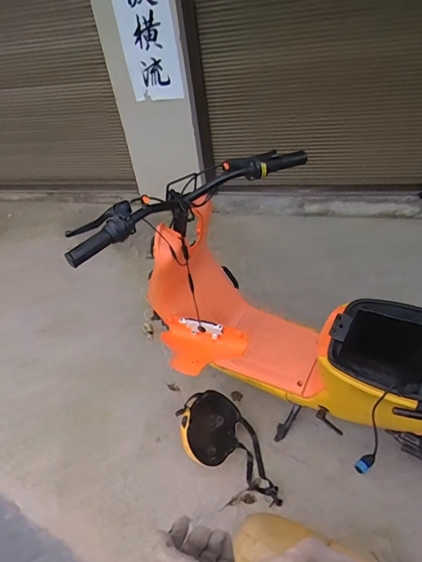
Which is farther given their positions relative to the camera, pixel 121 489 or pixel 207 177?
pixel 207 177

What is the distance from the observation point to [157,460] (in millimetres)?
1444

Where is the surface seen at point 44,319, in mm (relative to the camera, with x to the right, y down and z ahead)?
(-879, 202, 2044)

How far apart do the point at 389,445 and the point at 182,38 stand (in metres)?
2.055

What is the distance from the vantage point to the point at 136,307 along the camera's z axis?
1990 mm

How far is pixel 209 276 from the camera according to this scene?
4.677 feet

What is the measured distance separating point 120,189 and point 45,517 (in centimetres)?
197.9

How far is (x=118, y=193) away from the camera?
270.3 centimetres

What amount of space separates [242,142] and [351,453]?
200.7cm

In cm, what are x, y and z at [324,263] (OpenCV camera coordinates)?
(52.2, -8.0, 177.5)

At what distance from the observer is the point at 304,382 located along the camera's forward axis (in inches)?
51.31

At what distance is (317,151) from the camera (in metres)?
2.503

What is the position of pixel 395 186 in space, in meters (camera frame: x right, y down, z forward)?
(1.160, -0.596, 2.425)

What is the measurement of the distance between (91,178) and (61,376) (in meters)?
1.505

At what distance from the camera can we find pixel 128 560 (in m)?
1.194

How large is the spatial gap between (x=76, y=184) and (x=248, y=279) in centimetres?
151.8

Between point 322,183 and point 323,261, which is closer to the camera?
point 323,261

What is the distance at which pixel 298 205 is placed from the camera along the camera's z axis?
100.91 inches

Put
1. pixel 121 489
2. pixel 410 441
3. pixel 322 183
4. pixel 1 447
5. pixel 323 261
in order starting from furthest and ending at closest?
pixel 322 183 > pixel 323 261 > pixel 1 447 > pixel 121 489 > pixel 410 441

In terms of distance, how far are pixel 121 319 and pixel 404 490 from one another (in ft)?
4.552

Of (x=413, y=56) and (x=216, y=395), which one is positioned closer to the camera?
(x=216, y=395)

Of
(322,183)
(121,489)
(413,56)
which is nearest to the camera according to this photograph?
(121,489)

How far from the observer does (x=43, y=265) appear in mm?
2324
